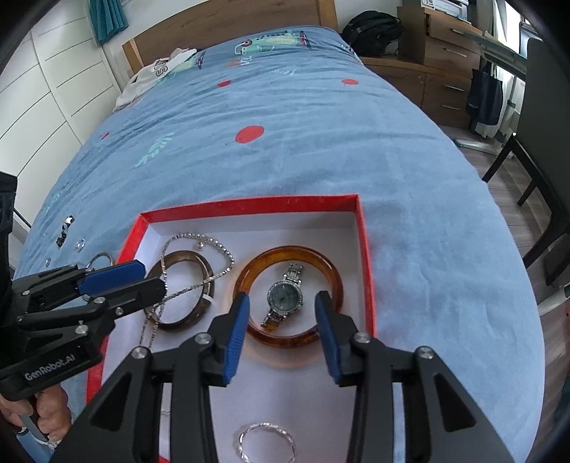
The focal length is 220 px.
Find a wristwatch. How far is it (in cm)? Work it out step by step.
Position in the image: (284, 295)
Edges: (267, 294), (302, 301)
Size in pixels = sqrt((302 - 267)**2 + (301 - 294)**2) = 36 px
True size ~ 2.4 cm
Depth = focal length * true size / size in pixels = 220 * 2.4 / 36 = 14.7 cm
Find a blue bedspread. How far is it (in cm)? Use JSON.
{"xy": [284, 111], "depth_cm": 31.8}
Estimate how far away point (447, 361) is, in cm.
9.9
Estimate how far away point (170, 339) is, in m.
0.15
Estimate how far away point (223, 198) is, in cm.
22.0
